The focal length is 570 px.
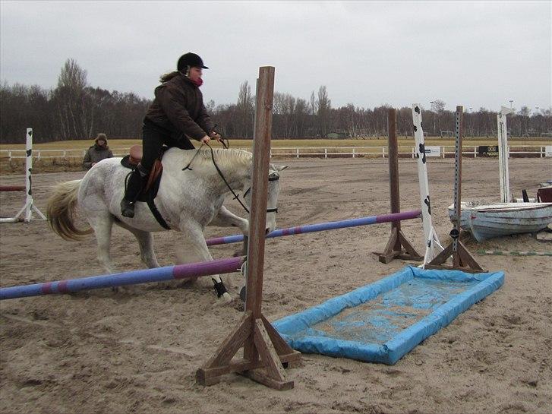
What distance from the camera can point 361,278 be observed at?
7.05 metres

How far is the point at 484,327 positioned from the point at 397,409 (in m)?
1.97

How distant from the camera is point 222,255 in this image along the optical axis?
9.06 meters

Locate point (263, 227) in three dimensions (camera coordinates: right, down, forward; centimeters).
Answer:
(-8, 14, 391)

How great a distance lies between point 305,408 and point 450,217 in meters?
5.55

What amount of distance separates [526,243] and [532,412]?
5.98m

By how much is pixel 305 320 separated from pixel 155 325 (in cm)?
135

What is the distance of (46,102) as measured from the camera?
2752 inches

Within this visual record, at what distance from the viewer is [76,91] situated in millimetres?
72955

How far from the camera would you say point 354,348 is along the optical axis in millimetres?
4164

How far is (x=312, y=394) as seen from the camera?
357cm

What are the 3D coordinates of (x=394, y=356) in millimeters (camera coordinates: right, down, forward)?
(848, 1070, 4066)

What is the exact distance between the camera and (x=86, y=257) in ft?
28.9

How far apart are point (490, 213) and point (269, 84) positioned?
19.3ft

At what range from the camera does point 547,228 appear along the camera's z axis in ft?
31.3

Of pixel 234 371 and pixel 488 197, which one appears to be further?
pixel 488 197

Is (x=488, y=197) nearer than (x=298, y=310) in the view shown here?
No

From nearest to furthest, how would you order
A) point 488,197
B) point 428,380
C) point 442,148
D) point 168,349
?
point 428,380 → point 168,349 → point 488,197 → point 442,148

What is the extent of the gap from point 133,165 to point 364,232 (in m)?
5.40

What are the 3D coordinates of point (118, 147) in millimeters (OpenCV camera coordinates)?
(-13275, -5002, 48009)

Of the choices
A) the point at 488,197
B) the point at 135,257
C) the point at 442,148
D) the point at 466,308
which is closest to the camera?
the point at 466,308

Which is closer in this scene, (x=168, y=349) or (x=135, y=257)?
(x=168, y=349)

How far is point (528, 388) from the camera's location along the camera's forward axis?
3692mm
